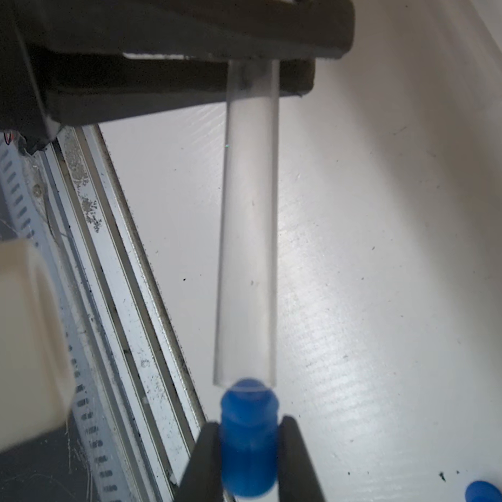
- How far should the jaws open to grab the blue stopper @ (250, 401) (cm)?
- 1.3 centimetres.
